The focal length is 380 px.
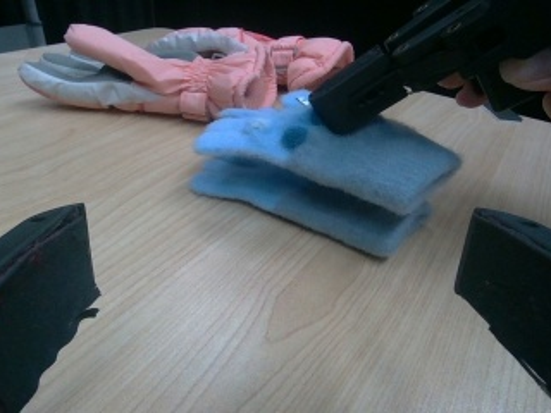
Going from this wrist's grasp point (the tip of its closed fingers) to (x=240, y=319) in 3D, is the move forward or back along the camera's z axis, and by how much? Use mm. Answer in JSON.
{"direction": "forward", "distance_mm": 41}

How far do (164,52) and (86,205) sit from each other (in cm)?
20.8

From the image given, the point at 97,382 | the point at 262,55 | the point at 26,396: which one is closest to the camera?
the point at 26,396

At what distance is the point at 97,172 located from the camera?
232mm

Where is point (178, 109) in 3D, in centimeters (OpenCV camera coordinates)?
(-7.9, -7.8, 29.5)

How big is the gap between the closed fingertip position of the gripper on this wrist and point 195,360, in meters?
0.06

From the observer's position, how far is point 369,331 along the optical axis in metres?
0.16

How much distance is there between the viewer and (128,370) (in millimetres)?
130

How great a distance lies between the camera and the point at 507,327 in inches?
3.26

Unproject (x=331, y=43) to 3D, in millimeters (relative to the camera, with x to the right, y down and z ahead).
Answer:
(53, -157, 366)

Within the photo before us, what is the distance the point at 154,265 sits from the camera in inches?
6.83

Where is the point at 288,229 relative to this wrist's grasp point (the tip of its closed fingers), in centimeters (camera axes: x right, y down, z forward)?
(0.8, 0.5, 9.3)

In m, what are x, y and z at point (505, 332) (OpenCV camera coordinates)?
(0.048, 0.027, 0.083)

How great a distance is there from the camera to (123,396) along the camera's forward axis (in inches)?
4.83

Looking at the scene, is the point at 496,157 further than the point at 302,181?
Yes

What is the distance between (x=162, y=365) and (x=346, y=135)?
5.25 inches

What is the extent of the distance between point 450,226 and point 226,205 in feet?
0.43

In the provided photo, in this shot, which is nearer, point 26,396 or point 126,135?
point 26,396

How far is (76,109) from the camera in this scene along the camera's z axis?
12.12 inches

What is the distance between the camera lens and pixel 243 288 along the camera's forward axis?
0.17m

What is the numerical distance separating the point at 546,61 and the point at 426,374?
0.12m

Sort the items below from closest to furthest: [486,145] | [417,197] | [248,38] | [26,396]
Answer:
1. [26,396]
2. [417,197]
3. [486,145]
4. [248,38]

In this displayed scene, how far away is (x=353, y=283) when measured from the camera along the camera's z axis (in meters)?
0.18

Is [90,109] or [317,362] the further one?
[90,109]

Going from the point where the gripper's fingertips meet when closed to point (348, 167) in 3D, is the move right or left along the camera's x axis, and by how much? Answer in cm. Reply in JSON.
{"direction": "right", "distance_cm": 3.6}

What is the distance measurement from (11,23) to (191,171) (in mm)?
1381

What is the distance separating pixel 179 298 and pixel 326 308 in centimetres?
6.4
